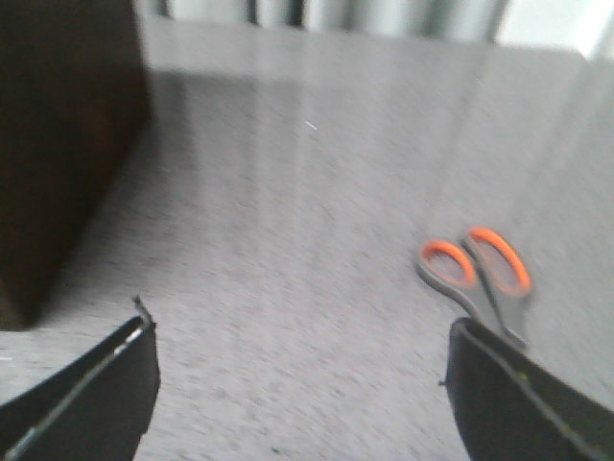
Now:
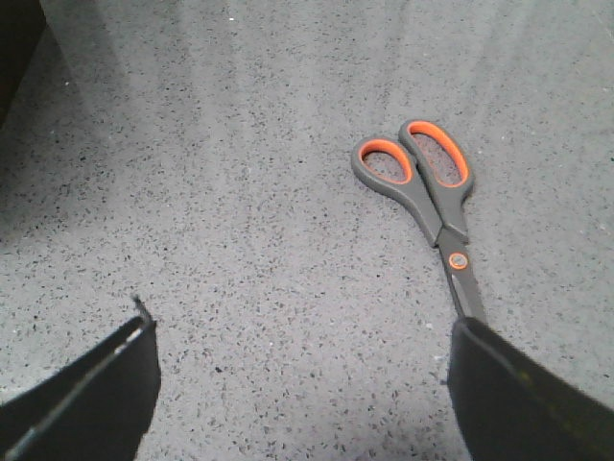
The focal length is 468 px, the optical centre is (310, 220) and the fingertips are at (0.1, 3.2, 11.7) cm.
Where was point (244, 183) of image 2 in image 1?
[313, 271]
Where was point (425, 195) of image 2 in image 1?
[485, 299]
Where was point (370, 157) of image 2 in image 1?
[433, 257]
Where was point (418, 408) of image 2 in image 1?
out of view
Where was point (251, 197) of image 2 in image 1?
[319, 284]
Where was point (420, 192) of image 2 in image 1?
[480, 295]
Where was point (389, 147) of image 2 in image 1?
[451, 249]
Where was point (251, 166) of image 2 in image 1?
[321, 256]
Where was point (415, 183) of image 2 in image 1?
[476, 287]
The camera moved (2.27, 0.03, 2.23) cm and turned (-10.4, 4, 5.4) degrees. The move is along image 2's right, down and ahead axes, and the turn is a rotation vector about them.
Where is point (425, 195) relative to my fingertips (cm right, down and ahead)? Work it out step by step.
Match in image 1: (485, 299)
Lens distortion: small
With the camera's turn undone = (485, 299) rotated by (10.4, -4, -5.4) degrees = (449, 198)
Disparity in x = 449 − 425 = 24 px
Pixels from centre = 449 − 310 = 139 px
Depth = (focal length × move right − pixels from centre × move ahead) / disparity = (468 × 2.27 − 139 × 2.23) / 24 = (1062.36 − 309.97) / 24 = 752.39 / 24 = 31.3 cm
Right of the camera = (x − centre x) × depth / focal length = (425 − 310) × 31.3 / 468 = 7.7 cm
Down from the camera = (y − centre y) × depth / focal length = (195 − 220) × 31.3 / 468 = -1.7 cm
From the fingertips = (right, down, depth) − fingertips = (7.7, -1.7, 31.3) − (0.1, 3.2, 11.7) = (7.6, -4.9, 19.6) cm
Would closing now pinch that exact spot? no
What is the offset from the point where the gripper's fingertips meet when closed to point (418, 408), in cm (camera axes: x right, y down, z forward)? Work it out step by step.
Match in image 1: out of view, so can't triangulate
Depth ≈ 23.7 cm
Right of the camera = (x − centre x) × depth / focal length = (418 − 310) × 23.7 / 468 = 5.5 cm
Down from the camera = (y − centre y) × depth / focal length = (408 − 220) × 23.7 / 468 = 9.5 cm
From the fingertips = (right, down, depth) − fingertips = (5.5, 9.5, 23.7) − (0.1, 3.2, 11.7) = (5.4, 6.3, 12.0) cm
Would closing now pinch that exact spot? no
